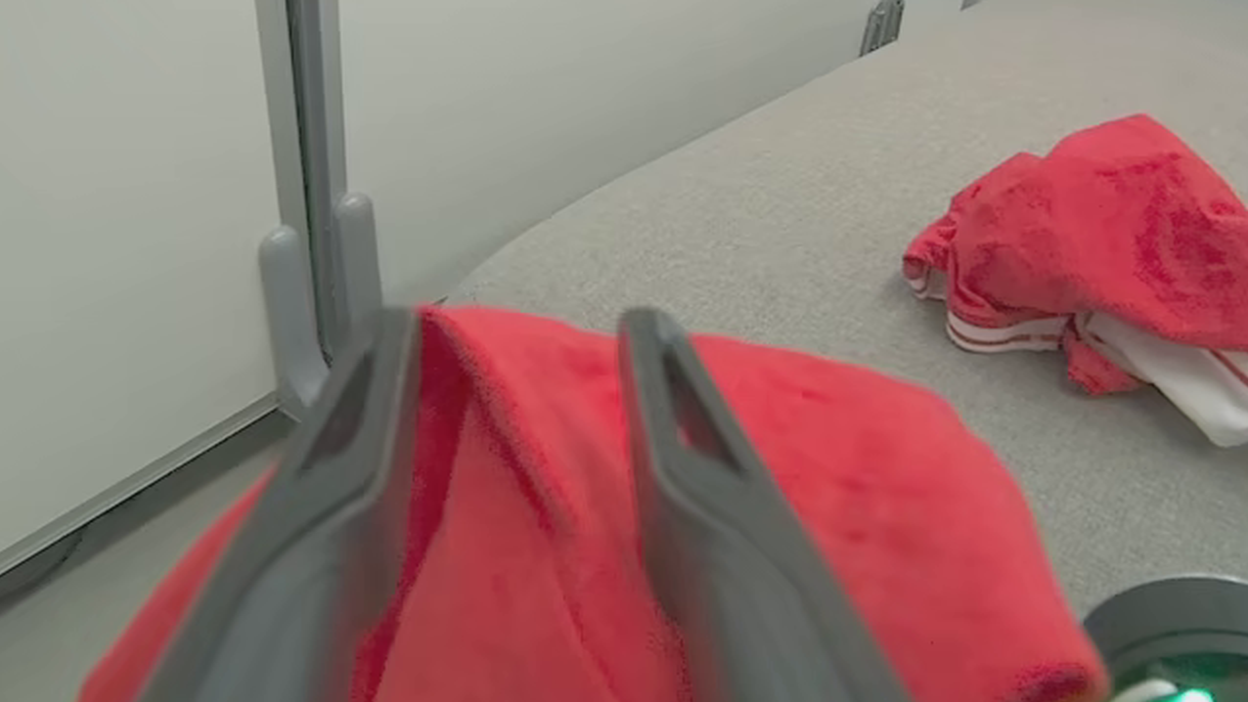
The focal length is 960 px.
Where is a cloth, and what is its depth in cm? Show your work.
Position in the image: (1104, 261)
Edges: (1117, 390), (1202, 163)
Size in the image = √((1202 − 1117)² + (390 − 163)²) = 242 px
True size ≈ 11.3 cm
Depth = focal length × true size / size in the image = 960 × 11.3 / 242 = 44.8 cm
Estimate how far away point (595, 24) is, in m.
1.012
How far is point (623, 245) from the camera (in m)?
0.585
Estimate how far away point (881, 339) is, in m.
0.494
